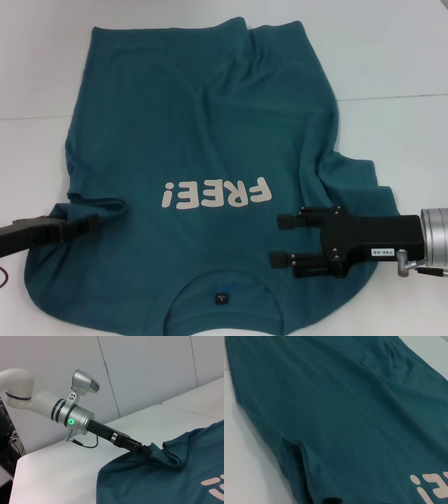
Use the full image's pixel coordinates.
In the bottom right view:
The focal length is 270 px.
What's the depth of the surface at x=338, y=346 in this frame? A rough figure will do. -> approx. 52 centimetres
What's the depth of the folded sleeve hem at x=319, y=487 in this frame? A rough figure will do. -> approx. 24 centimetres
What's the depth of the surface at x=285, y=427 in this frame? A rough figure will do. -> approx. 29 centimetres
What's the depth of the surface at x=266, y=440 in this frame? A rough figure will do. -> approx. 26 centimetres
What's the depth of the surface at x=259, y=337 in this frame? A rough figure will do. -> approx. 42 centimetres
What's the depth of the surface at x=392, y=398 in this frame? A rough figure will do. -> approx. 43 centimetres
